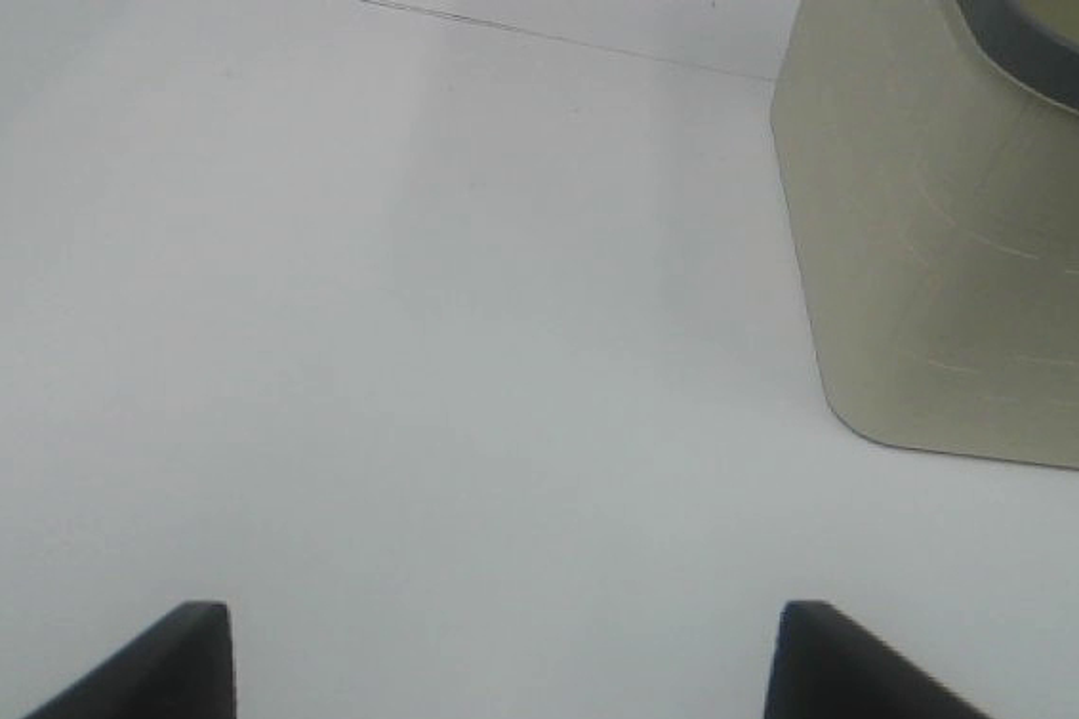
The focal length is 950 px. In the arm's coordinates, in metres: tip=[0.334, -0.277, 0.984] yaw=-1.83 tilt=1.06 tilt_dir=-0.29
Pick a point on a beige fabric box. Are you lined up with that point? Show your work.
Beige fabric box: at (961, 229)
Going straight down, the gripper lands: below the picture
Error right in the picture ≈ 0.163 m
Error up in the picture ≈ 0.200 m
Picture right, in the arm's axes = (cos(yaw), sin(yaw)) = (cos(-1.83), sin(-1.83)) = (-0.256, -0.967)
Picture up, in the arm's axes = (-sin(yaw), cos(yaw)) = (0.967, -0.256)
Move = error right × picture right + error up × picture up = 0.163 × (-0.256, -0.967) + 0.200 × (0.967, -0.256) = (0.152, -0.209) m
New position = tip + move = (0.334, -0.277) + (0.152, -0.209) = (0.486, -0.486) m
Length of the move = √(0.152² + (-0.209)²) = 0.258 m
Lined up (within 0.02 m)? 0.258 ≥ 0.02, so no
